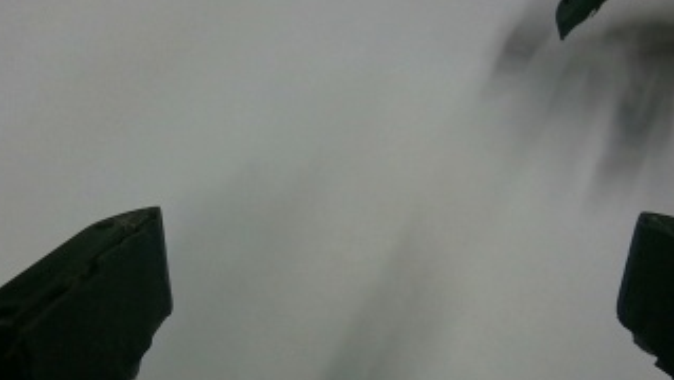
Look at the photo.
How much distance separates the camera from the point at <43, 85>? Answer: 25.7 cm
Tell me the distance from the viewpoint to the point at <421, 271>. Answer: 21.6 cm
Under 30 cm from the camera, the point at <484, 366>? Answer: Yes
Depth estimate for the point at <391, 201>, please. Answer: 23.5 cm
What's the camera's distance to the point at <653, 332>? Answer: 7.7 cm
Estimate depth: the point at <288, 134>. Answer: 25.2 cm
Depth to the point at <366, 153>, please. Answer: 24.9 cm
